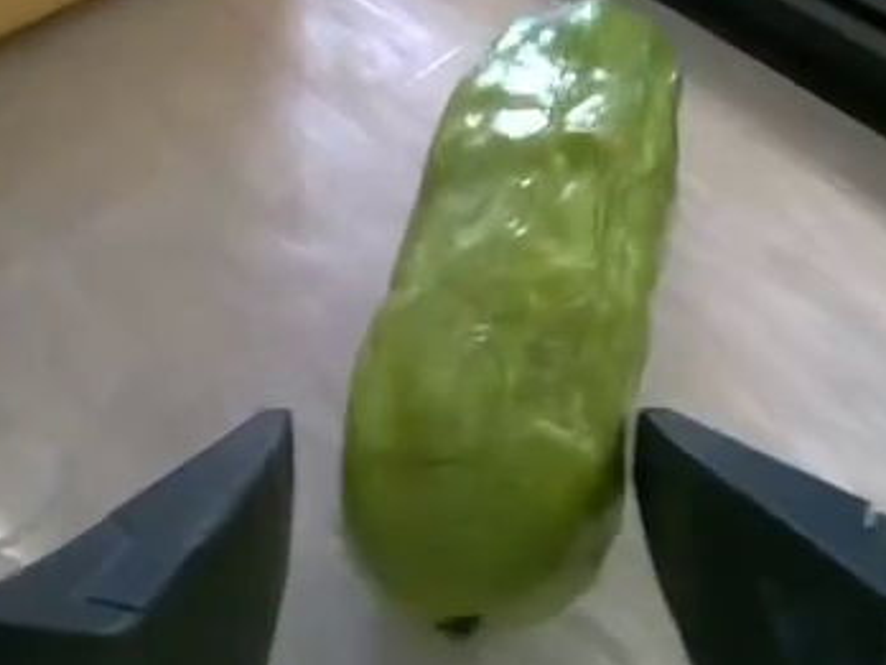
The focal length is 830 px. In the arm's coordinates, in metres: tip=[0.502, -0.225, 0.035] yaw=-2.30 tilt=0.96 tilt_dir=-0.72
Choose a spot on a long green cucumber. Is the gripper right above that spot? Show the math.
Long green cucumber: pixel (520, 266)
Where the gripper would land: (479, 444)
Gap right in the picture: about 0.006 m
Gap up in the picture: about 0.022 m
Picture right, in the arm's axes = (cos(yaw), sin(yaw)) = (cos(-2.30), sin(-2.30)) = (-0.666, -0.746)
Picture up, in the arm's axes = (-sin(yaw), cos(yaw)) = (0.746, -0.666)
Move = gap right * picture right + gap up * picture up = 0.006 * (-0.666, -0.746) + 0.022 * (0.746, -0.666) = (0.012, -0.019) m
Target = tip + move = (0.502, -0.225) + (0.012, -0.019) = (0.514, -0.244) m
Distance to move = sqrt(0.012^2 + (-0.019)^2) = 0.022 m
Lined up (within 0.02 m)? 0.022 >= 0.02, so no
